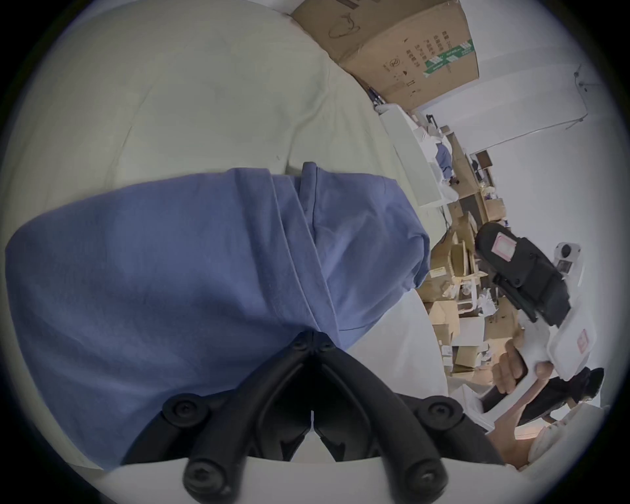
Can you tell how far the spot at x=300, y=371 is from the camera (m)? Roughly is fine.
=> About 0.07 m from the camera.
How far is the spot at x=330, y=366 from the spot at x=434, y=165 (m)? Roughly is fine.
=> About 0.50 m, straight-line.
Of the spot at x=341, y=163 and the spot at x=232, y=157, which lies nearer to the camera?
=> The spot at x=232, y=157 is closest.
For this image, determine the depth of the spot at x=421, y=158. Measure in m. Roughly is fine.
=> Close to 0.37 m.
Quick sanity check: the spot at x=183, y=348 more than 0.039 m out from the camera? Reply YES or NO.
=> YES.
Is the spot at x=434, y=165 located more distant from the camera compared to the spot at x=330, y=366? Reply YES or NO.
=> YES.
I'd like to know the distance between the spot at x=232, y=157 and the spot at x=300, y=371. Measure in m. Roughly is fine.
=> The distance is about 0.15 m.
